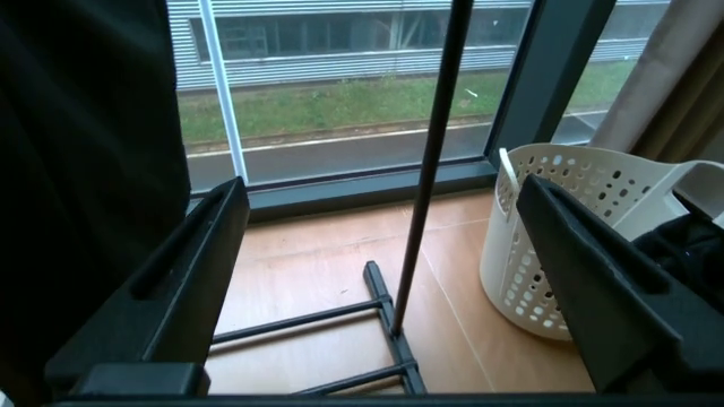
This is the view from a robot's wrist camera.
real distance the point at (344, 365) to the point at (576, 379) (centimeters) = 37.7
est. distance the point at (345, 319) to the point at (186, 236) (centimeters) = 52.3
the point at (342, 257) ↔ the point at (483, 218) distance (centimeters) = 35.4
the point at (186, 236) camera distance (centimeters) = 15.3
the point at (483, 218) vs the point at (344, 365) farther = point at (483, 218)
